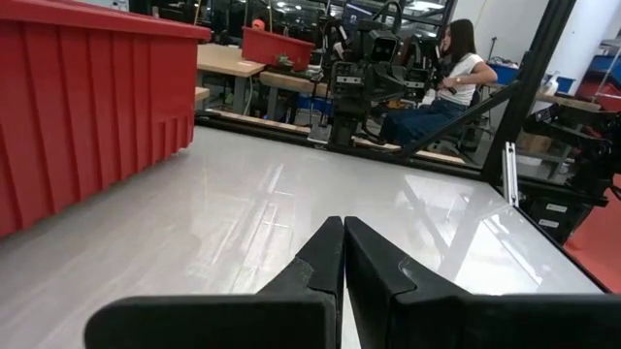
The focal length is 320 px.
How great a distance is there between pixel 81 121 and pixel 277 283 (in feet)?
1.30

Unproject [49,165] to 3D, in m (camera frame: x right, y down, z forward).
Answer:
(-0.280, -0.013, 0.329)

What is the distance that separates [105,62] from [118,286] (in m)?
0.25

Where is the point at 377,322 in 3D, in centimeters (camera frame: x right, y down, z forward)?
(1.4, 3.1, 6.7)

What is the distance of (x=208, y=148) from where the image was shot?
674 millimetres

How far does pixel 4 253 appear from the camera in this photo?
12.22 inches

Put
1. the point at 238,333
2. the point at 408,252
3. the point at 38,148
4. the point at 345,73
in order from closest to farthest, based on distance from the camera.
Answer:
the point at 238,333 < the point at 38,148 < the point at 408,252 < the point at 345,73

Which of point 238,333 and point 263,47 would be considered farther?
point 263,47

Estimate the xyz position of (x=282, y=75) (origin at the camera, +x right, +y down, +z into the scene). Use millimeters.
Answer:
(-223, -753, 2296)

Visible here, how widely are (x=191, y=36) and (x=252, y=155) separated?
0.872 feet

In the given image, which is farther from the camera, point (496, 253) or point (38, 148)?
point (496, 253)

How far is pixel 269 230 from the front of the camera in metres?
0.43

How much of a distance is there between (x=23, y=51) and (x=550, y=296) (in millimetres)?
387

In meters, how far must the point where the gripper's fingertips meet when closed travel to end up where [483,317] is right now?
0.07

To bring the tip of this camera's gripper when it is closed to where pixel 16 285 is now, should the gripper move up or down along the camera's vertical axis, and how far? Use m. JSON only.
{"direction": "down", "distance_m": 0.077}

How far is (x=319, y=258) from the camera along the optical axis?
0.07 meters

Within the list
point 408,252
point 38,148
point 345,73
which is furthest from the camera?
point 345,73

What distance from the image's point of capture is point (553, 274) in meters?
0.45

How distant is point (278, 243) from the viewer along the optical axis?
40.5cm

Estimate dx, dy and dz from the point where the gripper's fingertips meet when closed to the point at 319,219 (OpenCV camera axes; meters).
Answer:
(0.000, 0.045, 0.373)

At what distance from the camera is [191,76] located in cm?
55.5

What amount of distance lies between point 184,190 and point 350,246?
0.45 metres

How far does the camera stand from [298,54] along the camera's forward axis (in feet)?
8.16

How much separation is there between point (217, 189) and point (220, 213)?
7.6cm

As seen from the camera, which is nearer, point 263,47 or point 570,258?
point 570,258

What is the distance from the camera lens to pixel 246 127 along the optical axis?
2.720 feet

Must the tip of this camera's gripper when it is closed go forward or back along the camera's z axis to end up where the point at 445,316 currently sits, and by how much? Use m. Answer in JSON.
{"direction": "back", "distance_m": 0.070}
